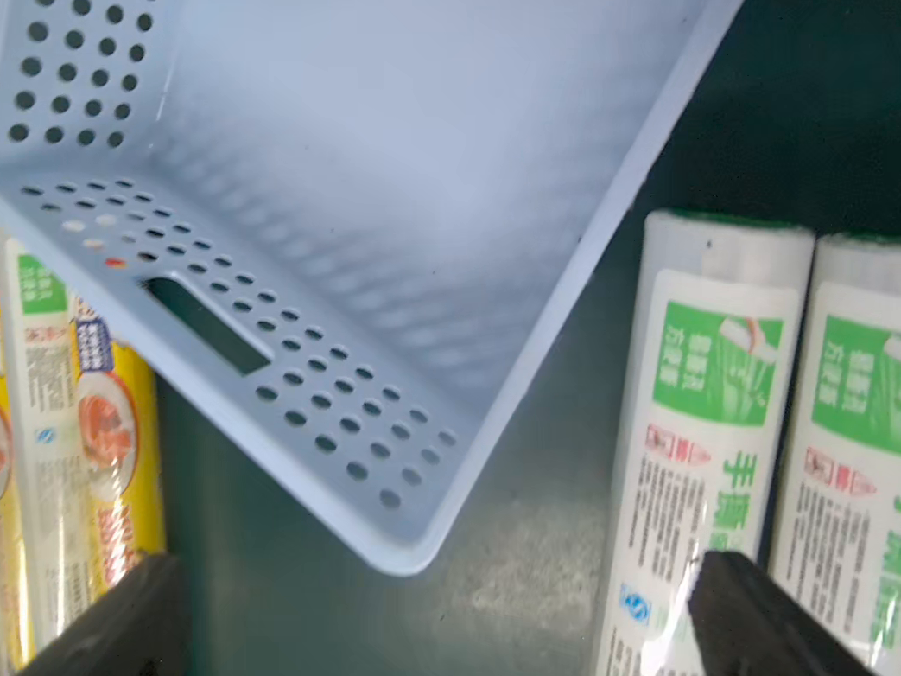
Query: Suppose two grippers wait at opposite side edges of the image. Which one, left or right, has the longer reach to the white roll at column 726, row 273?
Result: left
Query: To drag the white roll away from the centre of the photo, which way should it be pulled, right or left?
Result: right
